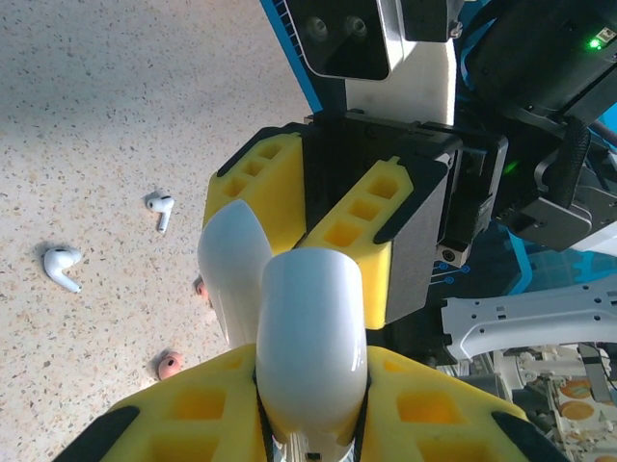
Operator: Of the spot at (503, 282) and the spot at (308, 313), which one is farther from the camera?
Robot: The spot at (503, 282)
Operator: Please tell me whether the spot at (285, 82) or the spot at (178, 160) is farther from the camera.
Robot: The spot at (285, 82)
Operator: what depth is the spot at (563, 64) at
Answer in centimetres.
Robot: About 16.6 cm
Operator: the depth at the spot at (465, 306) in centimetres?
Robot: About 46.1 cm
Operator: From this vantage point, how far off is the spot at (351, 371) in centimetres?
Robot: About 6.3 cm
